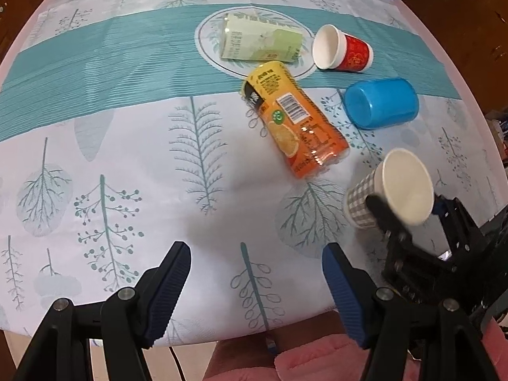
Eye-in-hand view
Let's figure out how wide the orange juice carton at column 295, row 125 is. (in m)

Close to 0.057 m.

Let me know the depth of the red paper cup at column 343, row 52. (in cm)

Roughly 30.2 cm from the viewpoint.

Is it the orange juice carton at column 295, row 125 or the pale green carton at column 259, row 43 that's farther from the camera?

The pale green carton is farther.

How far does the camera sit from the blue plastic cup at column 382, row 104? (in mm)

278 mm, roughly.

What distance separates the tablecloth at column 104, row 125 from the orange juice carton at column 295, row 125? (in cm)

About 23.0 cm apart.

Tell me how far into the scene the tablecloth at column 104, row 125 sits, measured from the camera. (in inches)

About 10.1 in.

